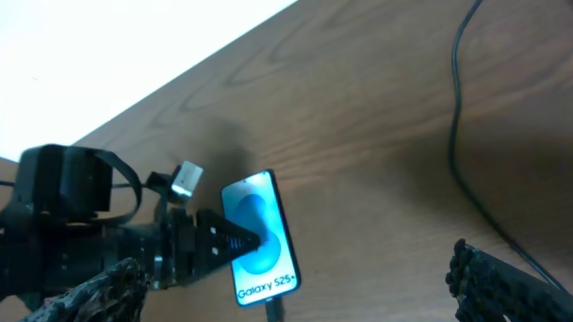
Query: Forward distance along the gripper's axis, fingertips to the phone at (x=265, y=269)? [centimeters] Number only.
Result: 20.1
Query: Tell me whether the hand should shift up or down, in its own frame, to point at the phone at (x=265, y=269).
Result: down
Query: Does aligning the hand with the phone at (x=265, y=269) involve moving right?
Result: no
